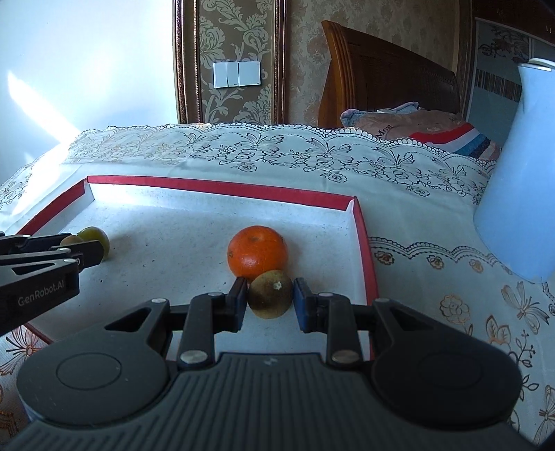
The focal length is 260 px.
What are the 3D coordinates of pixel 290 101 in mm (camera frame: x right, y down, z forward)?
(83, -503, 1010)

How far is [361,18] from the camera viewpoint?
3.130ft

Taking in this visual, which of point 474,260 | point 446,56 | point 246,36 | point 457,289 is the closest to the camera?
point 457,289

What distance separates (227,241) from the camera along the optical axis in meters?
0.22

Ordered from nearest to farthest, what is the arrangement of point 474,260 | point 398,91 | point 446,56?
point 474,260 → point 398,91 → point 446,56

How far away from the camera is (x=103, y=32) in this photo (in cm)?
51.2

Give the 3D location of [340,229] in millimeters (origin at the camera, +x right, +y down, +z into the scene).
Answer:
(67, 9, 239)

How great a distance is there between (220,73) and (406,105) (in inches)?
41.25

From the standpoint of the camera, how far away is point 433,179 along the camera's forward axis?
350 mm

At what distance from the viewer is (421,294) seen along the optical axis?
0.18 m

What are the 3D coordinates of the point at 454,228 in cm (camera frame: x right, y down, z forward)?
(21.6, 0.9, 24.7)

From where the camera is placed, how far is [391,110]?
3.703 ft

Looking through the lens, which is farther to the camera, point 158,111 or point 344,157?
point 158,111

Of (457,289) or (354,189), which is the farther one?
(354,189)

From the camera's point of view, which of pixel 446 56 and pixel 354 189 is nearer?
pixel 354 189

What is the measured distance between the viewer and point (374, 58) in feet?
3.32

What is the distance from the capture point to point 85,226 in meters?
0.24

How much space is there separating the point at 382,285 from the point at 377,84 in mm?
1212

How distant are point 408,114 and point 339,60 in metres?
0.45

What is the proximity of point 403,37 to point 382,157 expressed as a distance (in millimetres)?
1441

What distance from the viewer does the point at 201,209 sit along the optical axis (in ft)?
0.85

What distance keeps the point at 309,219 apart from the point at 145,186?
0.585 feet

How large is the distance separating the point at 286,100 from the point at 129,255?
0.96 meters
